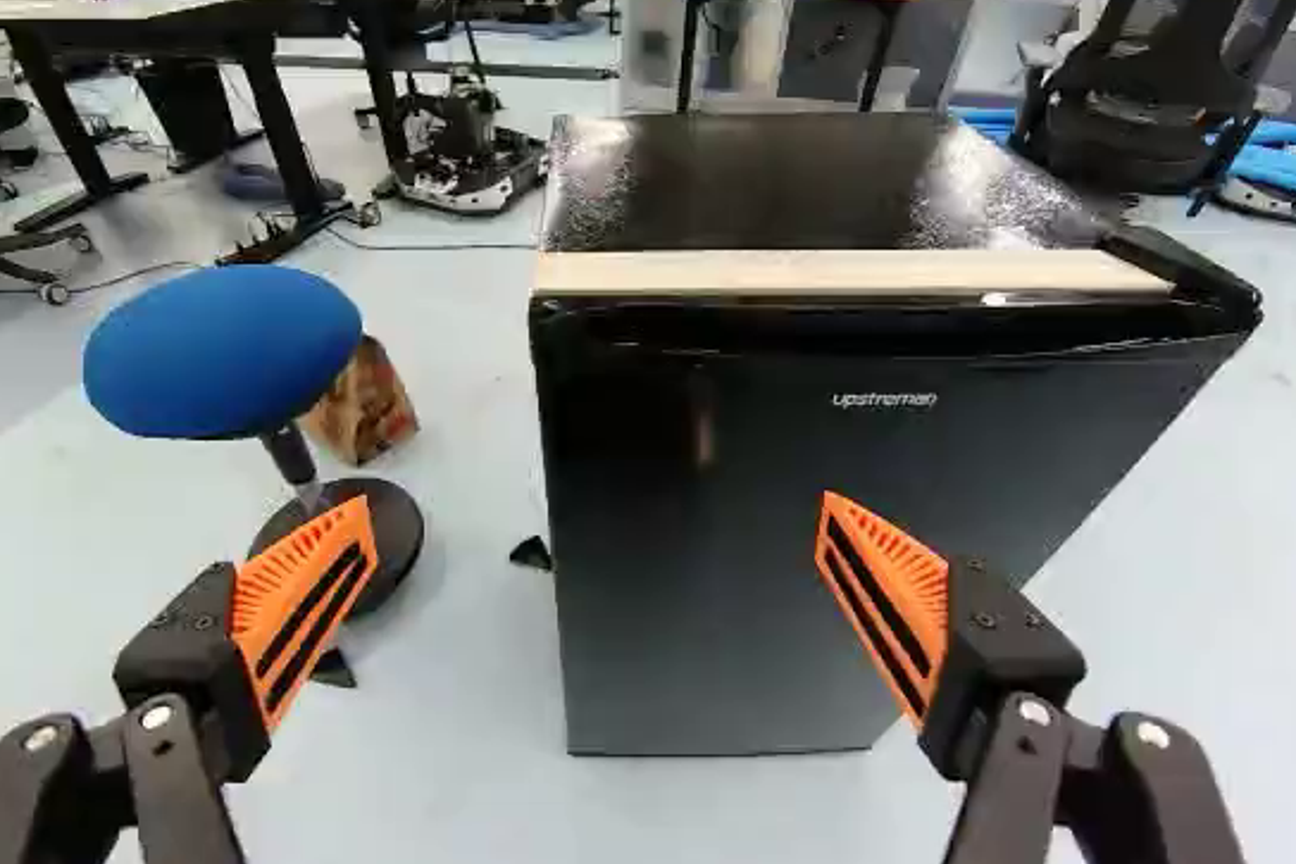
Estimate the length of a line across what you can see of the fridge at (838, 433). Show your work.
Physical size ≈ 45.5 cm
Endpoints: (541, 433), (1163, 433)
Apparent size = 1163 - 541 = 622 px
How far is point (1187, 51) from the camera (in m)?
1.331
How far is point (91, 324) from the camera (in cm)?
174.7
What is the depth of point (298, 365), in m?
0.667
